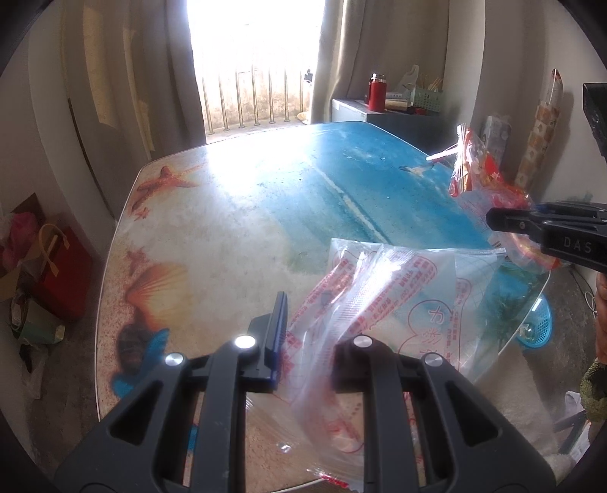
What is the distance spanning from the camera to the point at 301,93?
1.913 m

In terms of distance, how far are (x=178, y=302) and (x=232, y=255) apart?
0.244 feet

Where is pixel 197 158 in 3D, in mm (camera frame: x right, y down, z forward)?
(-217, -166, 412)

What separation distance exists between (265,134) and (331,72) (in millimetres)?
889

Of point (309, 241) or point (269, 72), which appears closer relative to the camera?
point (309, 241)

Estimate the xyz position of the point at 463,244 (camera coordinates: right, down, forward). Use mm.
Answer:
(198, 4, 244)

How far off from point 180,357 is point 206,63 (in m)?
2.222

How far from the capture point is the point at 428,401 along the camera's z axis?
5.3cm

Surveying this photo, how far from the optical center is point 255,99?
6.022ft

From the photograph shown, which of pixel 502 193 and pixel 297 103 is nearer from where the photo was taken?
pixel 502 193

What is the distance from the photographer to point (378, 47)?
0.886 m

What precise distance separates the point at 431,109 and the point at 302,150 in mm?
1106

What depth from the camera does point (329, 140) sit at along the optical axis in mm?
456

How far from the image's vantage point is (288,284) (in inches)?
8.25

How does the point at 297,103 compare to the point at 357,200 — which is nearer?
the point at 357,200

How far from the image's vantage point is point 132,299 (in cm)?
18.9

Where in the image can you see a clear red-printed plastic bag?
(379, 288)

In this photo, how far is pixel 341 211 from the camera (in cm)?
28.5
